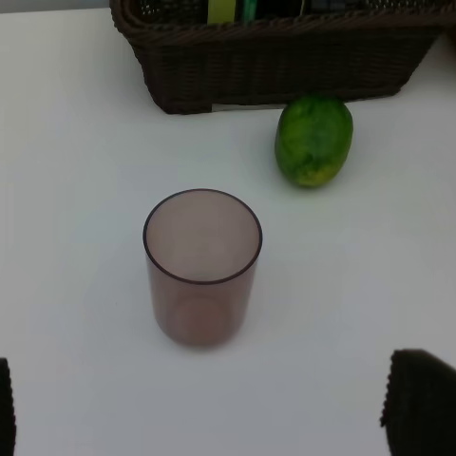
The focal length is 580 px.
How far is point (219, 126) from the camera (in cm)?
53.6
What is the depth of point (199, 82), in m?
0.515
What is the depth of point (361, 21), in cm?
46.3
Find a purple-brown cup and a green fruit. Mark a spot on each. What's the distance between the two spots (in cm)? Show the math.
Purple-brown cup: pixel (203, 267), depth ≈ 38.9 cm
Green fruit: pixel (313, 141), depth ≈ 44.8 cm
Difference across the image ≈ 12.8 cm
Depth difference = 44.8 - 38.9 = 5.9 cm
Distance = √(difference across the image² + depth difference²) = √(12.8² + 5.9²) = 14.1 cm
